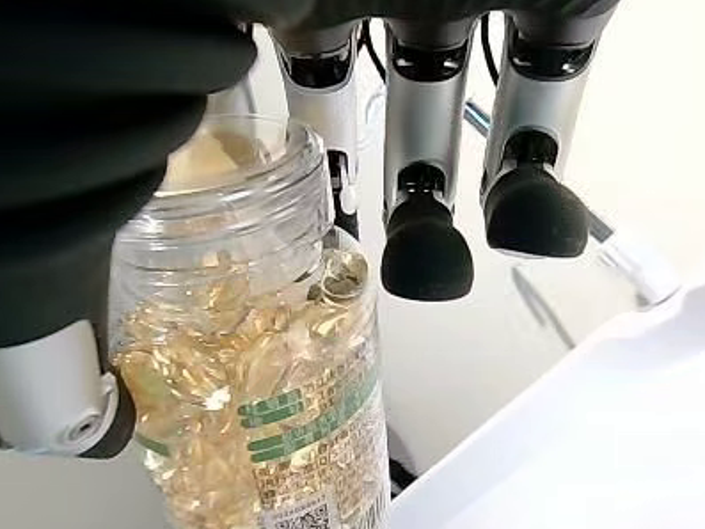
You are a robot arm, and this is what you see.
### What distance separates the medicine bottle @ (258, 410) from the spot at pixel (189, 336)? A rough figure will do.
2 centimeters

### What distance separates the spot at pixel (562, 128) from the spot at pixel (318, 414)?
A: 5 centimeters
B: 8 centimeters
B

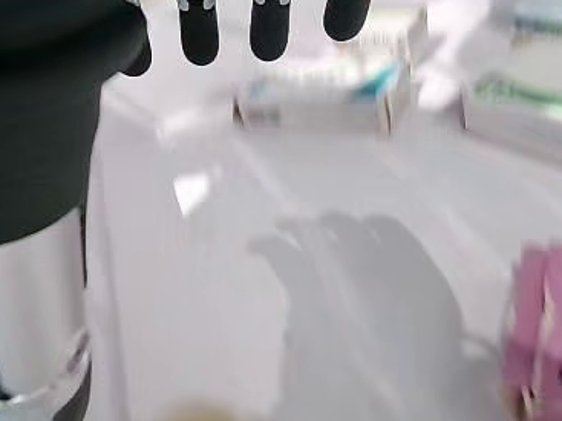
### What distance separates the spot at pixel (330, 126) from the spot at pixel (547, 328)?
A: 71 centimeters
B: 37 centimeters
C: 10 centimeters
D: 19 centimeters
D

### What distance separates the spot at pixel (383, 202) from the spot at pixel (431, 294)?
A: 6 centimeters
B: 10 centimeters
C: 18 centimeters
A

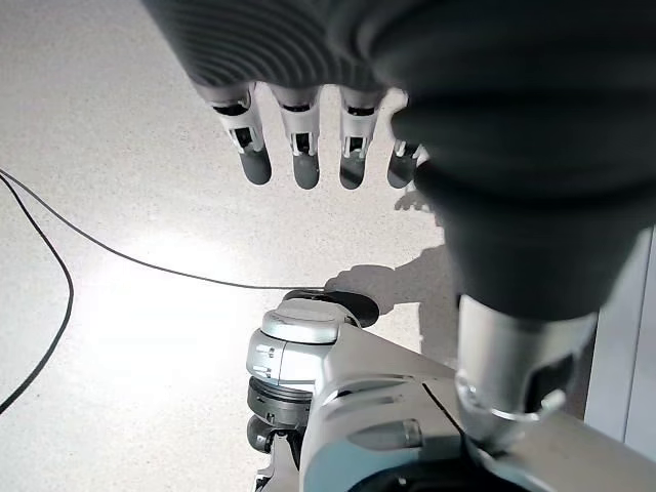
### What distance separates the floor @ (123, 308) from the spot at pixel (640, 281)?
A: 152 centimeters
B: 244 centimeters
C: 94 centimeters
C

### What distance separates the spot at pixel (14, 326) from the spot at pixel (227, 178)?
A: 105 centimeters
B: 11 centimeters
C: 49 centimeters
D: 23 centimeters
C

